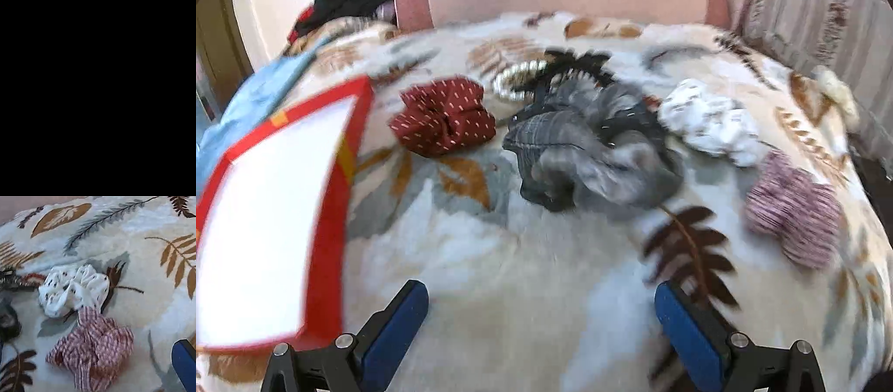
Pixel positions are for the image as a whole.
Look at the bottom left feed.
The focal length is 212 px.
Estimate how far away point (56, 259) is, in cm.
36.6
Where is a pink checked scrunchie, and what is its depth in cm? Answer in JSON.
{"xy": [93, 351], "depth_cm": 18.4}
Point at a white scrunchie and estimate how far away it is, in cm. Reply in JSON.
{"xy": [74, 289], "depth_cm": 25.6}
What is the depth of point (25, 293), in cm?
32.4
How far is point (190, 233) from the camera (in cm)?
31.5
